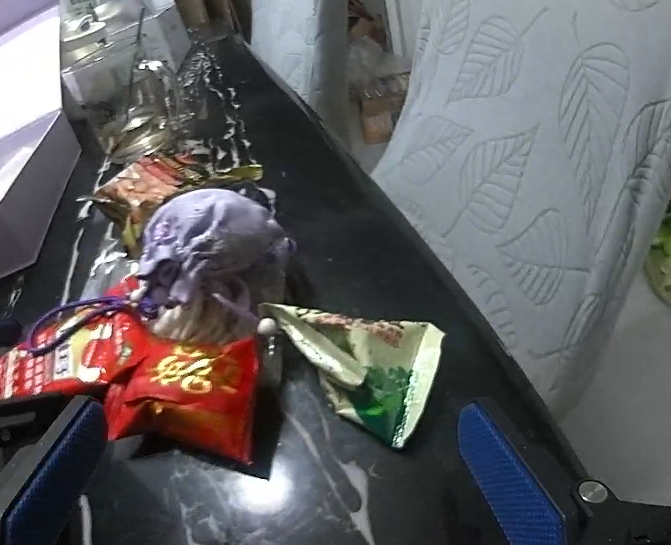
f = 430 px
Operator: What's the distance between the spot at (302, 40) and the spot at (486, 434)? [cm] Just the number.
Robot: 72.5
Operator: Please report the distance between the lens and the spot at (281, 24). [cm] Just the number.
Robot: 74.4
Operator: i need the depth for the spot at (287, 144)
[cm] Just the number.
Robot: 33.1
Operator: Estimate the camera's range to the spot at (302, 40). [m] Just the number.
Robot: 0.666
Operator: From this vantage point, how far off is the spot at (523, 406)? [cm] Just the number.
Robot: 15.2
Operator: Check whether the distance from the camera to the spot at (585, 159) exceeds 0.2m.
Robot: yes
